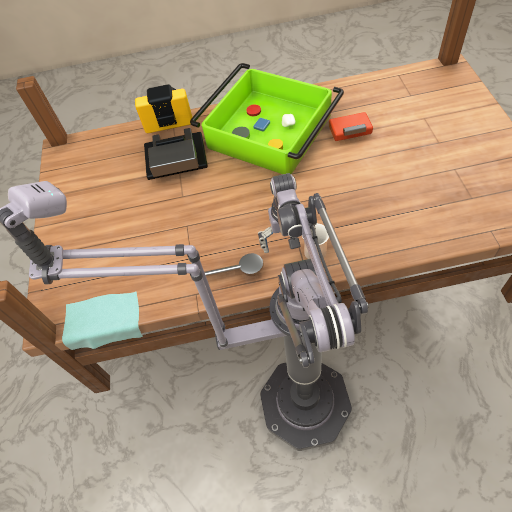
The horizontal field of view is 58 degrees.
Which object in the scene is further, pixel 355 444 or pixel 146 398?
pixel 146 398

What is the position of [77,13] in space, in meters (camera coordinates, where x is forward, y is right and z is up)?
(3.191, -1.222, 1.661)

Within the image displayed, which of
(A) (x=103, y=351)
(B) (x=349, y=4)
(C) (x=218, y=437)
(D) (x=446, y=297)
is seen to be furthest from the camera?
(B) (x=349, y=4)

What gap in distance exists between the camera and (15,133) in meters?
3.12

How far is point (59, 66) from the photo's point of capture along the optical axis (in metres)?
3.47

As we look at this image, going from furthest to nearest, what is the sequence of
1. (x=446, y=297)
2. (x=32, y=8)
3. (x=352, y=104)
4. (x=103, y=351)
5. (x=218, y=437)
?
(x=32, y=8) > (x=446, y=297) > (x=218, y=437) > (x=352, y=104) > (x=103, y=351)

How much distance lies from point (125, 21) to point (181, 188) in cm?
230.3

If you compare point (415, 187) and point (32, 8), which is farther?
point (32, 8)

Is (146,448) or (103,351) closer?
(103,351)

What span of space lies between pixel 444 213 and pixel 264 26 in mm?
2669

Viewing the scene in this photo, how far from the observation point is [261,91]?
5.965ft

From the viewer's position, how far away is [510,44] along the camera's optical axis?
3117 millimetres

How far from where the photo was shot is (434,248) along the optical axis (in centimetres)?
138.1

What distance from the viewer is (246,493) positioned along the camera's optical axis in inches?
70.65

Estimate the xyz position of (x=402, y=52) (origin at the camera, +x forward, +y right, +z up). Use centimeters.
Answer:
(318.4, 100.1, 139.0)

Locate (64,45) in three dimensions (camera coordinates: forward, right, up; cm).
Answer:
(335.3, -137.8, 151.5)

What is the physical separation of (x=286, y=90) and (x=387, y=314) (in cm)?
109.0

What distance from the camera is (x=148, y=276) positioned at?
1.43 metres

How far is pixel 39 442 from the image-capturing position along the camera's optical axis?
1.98 meters

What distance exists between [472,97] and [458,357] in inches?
41.79

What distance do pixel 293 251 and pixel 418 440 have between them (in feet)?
3.28

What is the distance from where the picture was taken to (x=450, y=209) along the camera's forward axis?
1.45m

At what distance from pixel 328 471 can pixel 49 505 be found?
1.11 meters
